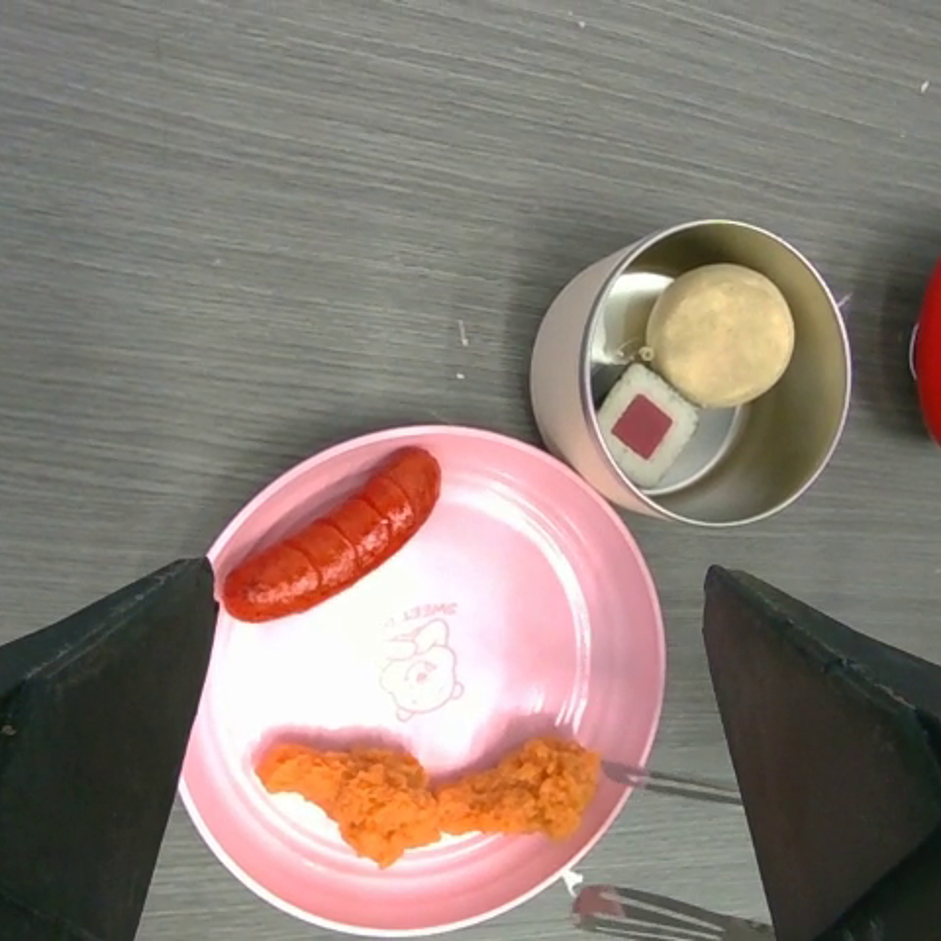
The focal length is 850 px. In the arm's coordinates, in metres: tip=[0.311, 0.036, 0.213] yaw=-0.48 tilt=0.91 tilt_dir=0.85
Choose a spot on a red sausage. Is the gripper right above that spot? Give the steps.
Red sausage: at (340, 547)
Going straight down, the gripper lands at: (326, 526)
Gap right in the picture ≈ 0.004 m
Gap up in the picture ≈ -0.008 m
Picture right, in the arm's axes = (cos(yaw), sin(yaw)) = (cos(-0.48), sin(-0.48)) = (0.887, -0.462)
Picture up, in the arm's axes = (-sin(yaw), cos(yaw)) = (0.462, 0.887)
Move = gap right × picture right + gap up × picture up = 0.004 × (0.887, -0.462) + (-0.008) × (0.462, 0.887) = (0.000, -0.009) m
Goal = tip + move = (0.311, 0.036) + (0.000, -0.009) = (0.311, 0.027) m
Length of the move = √(0.000² + (-0.009)²) = 0.009 m
Lined up (within 0.02 m)? 0.009 < 0.02, so yes
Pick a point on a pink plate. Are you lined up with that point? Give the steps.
Pink plate: at (491, 645)
Going straight down, the gripper lands at: (326, 526)
Gap right in the picture ≈ 0.072 m
Gap up in the picture ≈ -0.053 m
Picture right, in the arm's axes = (cos(yaw), sin(yaw)) = (cos(-0.48), sin(-0.48)) = (0.887, -0.462)
Picture up, in the arm's axes = (-sin(yaw), cos(yaw)) = (0.462, 0.887)
Move = gap right × picture right + gap up × picture up = 0.072 × (0.887, -0.462) + (-0.053) × (0.462, 0.887) = (0.039, -0.080) m
Goal = tip + move = (0.311, 0.036) + (0.039, -0.080) = (0.350, -0.044) m
Length of the move = √(0.039² + (-0.080)²) = 0.089 m
Lined up (within 0.02 m)? 0.089 ≥ 0.02, so no
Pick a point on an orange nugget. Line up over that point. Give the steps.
Orange nugget: at (530, 792)
Going straight down, the gripper lands at: (326, 526)
Gap right in the picture ≈ 0.080 m
Gap up in the picture ≈ -0.107 m
Picture right, in the arm's axes = (cos(yaw), sin(yaw)) = (cos(-0.48), sin(-0.48)) = (0.887, -0.462)
Picture up, in the arm's axes = (-sin(yaw), cos(yaw)) = (0.462, 0.887)
Move = gap right × picture right + gap up × picture up = 0.080 × (0.887, -0.462) + (-0.107) × (0.462, 0.887) = (0.022, -0.132) m
Goal = tip + move = (0.311, 0.036) + (0.022, -0.132) = (0.333, -0.096) m
Length of the move = √(0.022² + (-0.132)²) = 0.134 m
Lined up to begin with (within 0.02 m)? 0.134 ≥ 0.02, so no
